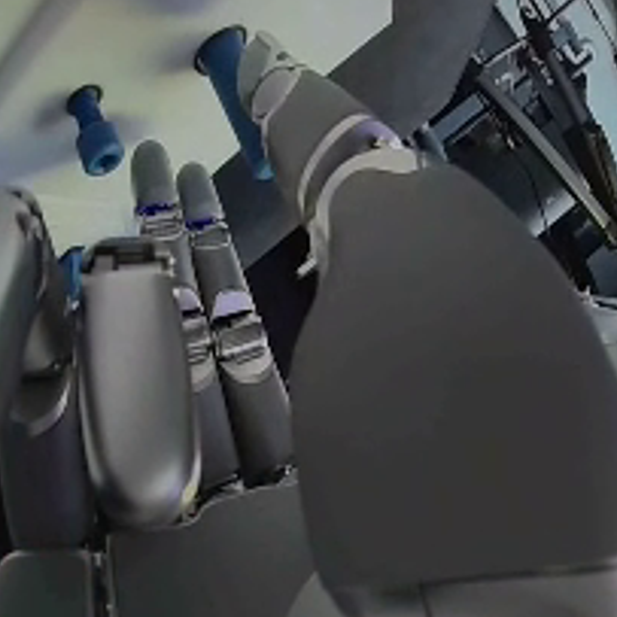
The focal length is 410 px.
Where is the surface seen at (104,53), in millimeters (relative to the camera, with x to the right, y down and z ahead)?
(-60, -58, 100)

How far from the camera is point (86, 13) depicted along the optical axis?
0.276ft

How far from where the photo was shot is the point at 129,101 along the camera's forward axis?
0.126 metres

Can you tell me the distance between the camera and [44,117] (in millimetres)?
103

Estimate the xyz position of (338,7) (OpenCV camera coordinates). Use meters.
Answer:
(0.014, -0.111, 0.167)

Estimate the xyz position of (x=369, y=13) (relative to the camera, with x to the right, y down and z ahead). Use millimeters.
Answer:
(32, -125, 193)

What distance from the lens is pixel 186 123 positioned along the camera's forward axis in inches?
6.50

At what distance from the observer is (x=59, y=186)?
0.138 meters

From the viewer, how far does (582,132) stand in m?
0.574

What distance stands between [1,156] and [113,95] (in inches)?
1.58

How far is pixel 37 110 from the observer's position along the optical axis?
99mm

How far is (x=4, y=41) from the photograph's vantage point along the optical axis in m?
0.076

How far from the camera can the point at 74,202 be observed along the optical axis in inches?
6.11
